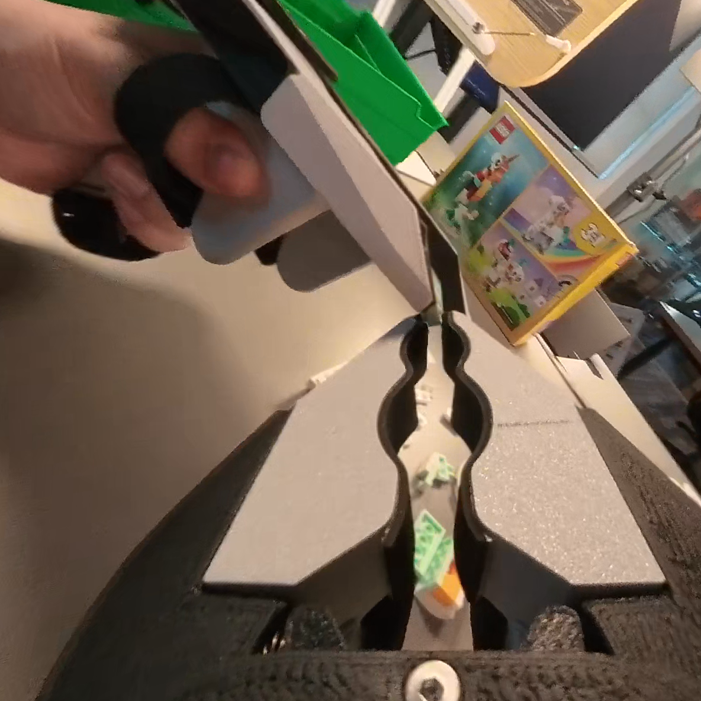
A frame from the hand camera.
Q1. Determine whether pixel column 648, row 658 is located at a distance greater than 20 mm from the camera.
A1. yes

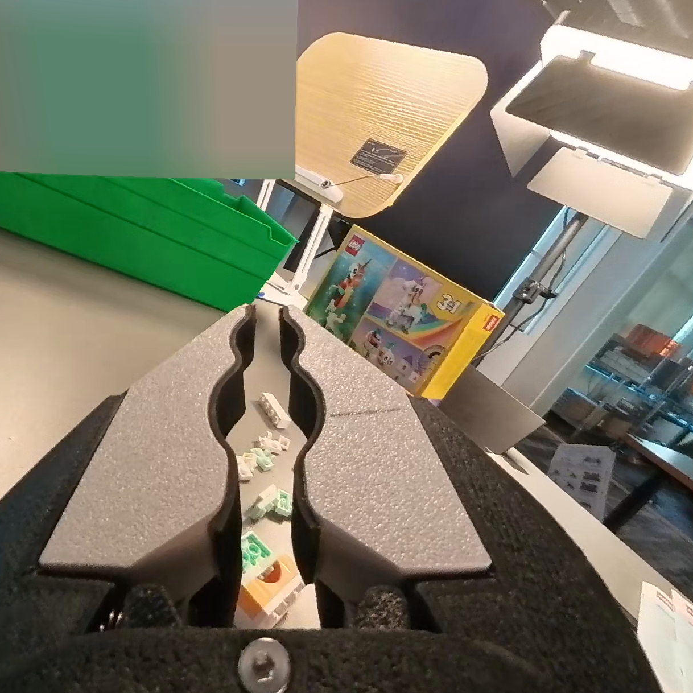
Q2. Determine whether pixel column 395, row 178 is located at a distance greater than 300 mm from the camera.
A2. yes

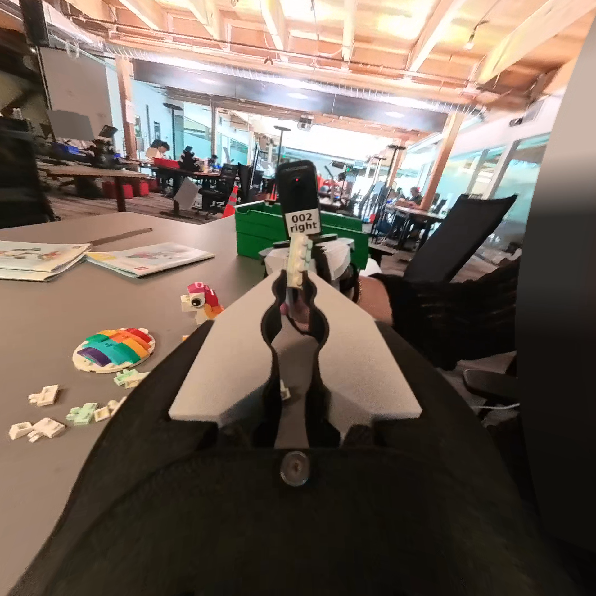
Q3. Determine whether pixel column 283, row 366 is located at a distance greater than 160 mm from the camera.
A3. yes

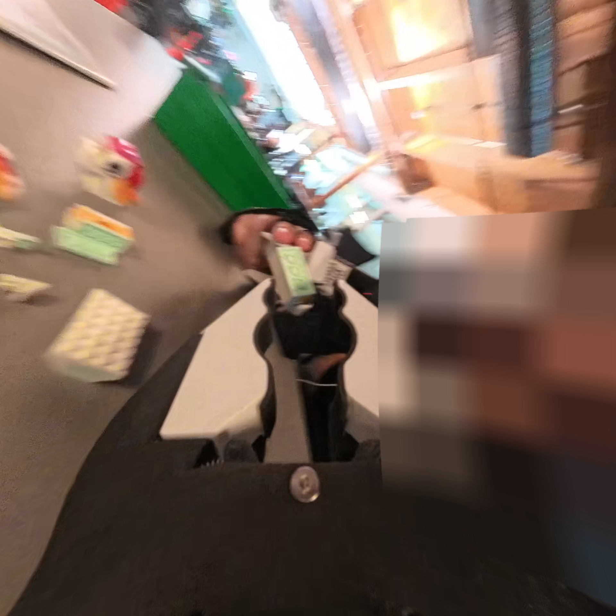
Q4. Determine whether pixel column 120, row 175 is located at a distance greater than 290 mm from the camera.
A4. no

